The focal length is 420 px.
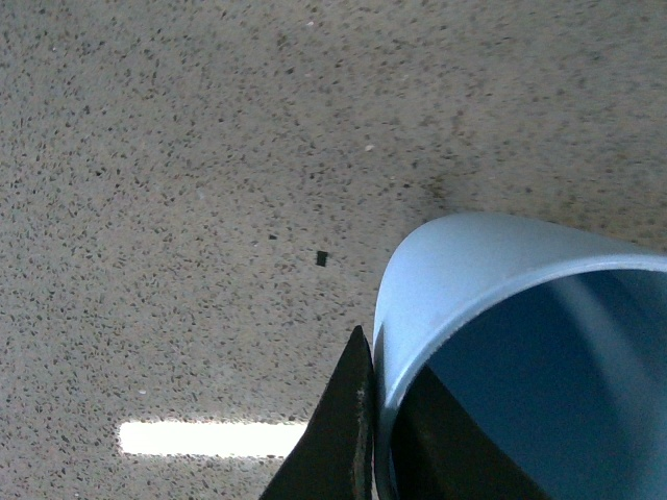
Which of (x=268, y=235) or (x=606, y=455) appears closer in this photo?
(x=606, y=455)

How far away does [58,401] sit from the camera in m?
0.224

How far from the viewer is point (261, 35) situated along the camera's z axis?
195 millimetres

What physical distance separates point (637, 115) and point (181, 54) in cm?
21.0

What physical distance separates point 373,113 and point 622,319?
12.9 cm

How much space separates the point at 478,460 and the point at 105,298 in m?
0.208

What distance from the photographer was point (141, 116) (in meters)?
0.204

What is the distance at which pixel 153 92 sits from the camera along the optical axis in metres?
0.202

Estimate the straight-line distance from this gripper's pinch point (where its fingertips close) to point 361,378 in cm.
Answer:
2.4

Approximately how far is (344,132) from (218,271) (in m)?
0.091

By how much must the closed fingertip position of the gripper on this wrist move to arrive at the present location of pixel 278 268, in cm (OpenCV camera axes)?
(-3.5, -1.5, 10.2)

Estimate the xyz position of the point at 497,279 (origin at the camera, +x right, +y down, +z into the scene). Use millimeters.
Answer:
(27, 4, 67)

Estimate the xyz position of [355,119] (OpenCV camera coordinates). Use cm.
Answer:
(1.1, -6.4, 19.3)

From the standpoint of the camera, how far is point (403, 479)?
2.91 inches

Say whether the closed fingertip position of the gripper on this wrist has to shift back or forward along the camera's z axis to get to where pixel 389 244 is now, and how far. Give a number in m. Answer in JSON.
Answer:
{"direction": "forward", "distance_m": 0.096}

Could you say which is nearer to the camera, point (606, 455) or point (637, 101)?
point (606, 455)

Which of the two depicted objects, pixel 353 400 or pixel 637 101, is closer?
pixel 353 400

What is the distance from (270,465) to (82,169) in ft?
0.589

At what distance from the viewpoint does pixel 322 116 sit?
0.640 ft

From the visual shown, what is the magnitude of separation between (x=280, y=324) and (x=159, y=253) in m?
0.071

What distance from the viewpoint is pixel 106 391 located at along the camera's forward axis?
22.0 centimetres

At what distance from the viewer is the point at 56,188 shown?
212mm

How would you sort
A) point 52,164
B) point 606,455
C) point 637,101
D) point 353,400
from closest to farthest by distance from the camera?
1. point 353,400
2. point 606,455
3. point 637,101
4. point 52,164

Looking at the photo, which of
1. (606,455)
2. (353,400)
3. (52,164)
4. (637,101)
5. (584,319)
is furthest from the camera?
(52,164)

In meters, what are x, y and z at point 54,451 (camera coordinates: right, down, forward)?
(-0.153, 0.108, 0.227)

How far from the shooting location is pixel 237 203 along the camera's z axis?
0.203 m

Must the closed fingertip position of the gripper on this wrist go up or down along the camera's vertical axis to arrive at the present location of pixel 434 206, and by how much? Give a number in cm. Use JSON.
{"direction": "up", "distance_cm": 4.4}
